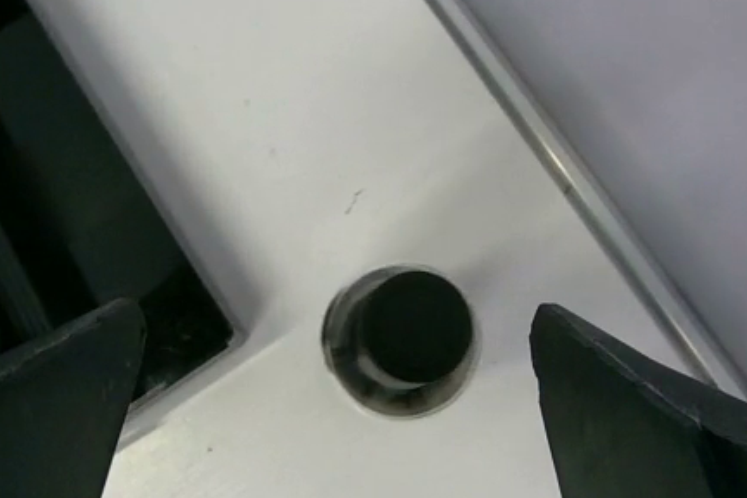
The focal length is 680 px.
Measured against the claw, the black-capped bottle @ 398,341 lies right.
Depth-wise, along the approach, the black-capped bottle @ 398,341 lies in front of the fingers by 1.3 cm.
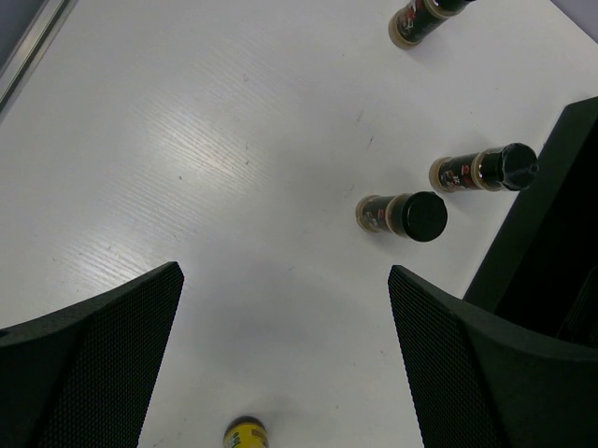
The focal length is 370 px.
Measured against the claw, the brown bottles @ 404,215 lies right.
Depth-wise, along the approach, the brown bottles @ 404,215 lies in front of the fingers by 10.9 cm.
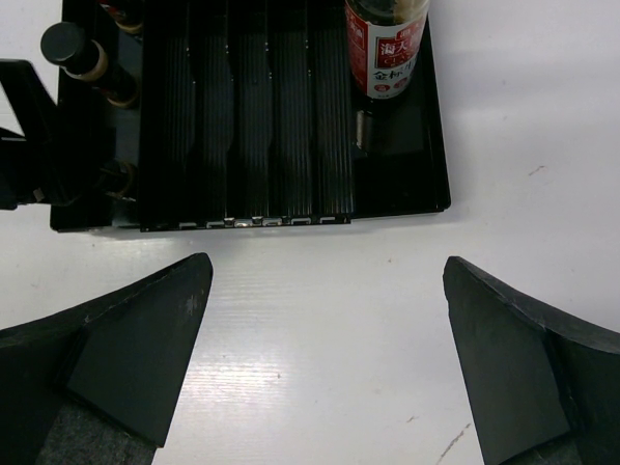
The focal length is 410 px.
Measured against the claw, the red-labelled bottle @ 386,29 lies right.
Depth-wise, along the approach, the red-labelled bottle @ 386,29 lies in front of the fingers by 21.2 cm.
